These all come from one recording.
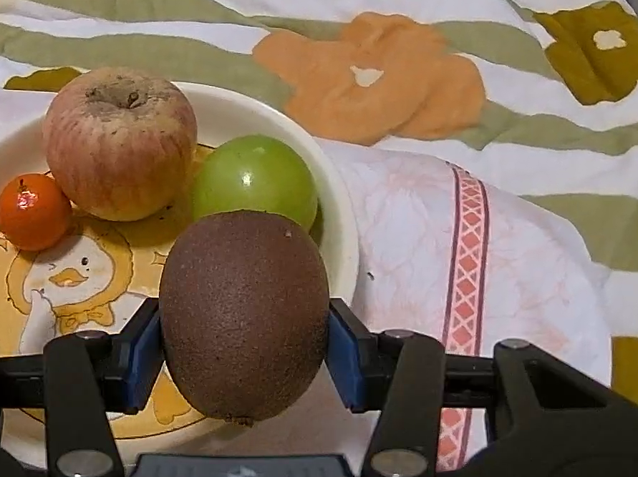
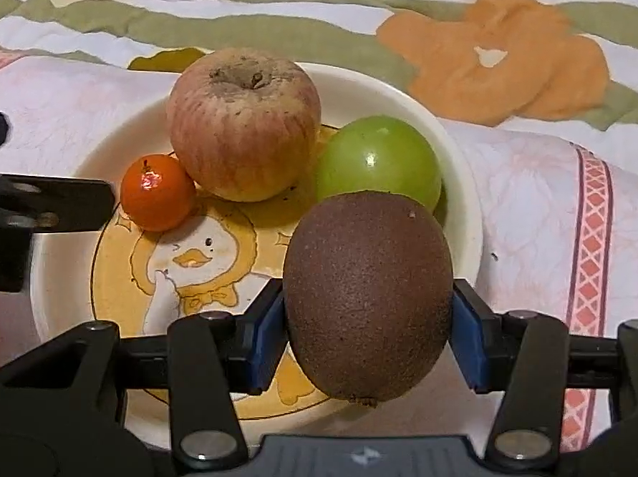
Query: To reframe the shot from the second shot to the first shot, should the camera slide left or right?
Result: Right
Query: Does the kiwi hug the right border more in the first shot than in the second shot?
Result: No
